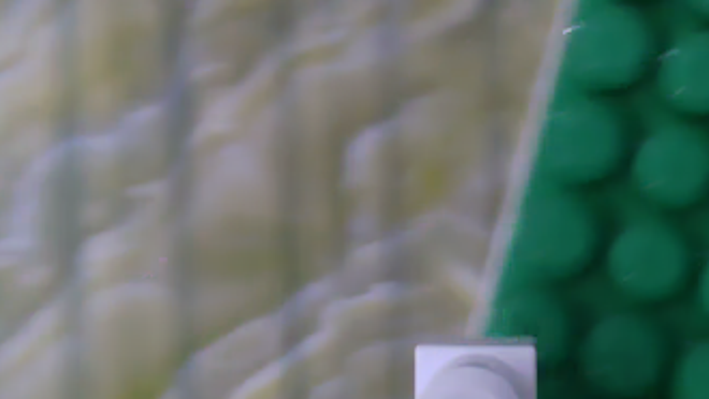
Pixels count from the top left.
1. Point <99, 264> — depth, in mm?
about 378mm
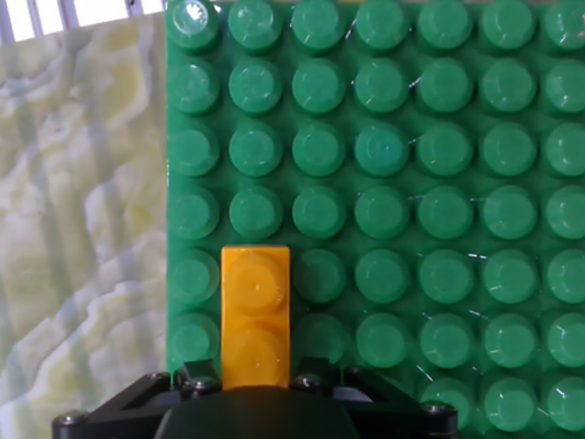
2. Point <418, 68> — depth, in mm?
about 229mm
